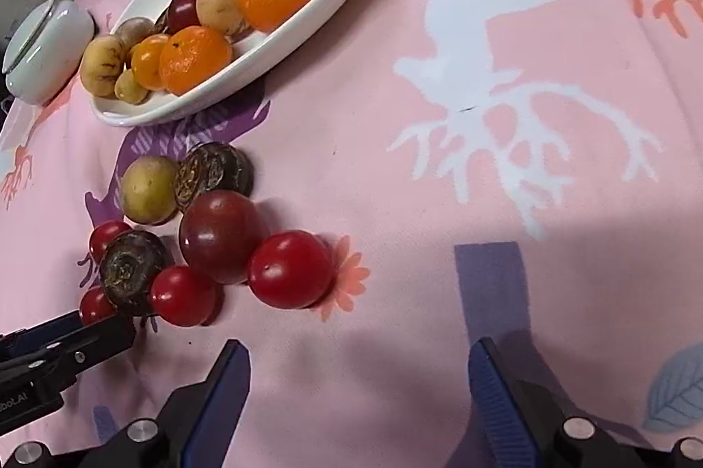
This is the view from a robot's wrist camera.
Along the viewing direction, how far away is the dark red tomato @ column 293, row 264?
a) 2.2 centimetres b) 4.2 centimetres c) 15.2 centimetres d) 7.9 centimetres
c) 15.2 centimetres
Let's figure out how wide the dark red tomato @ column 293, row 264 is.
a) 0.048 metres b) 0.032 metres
b) 0.032 metres
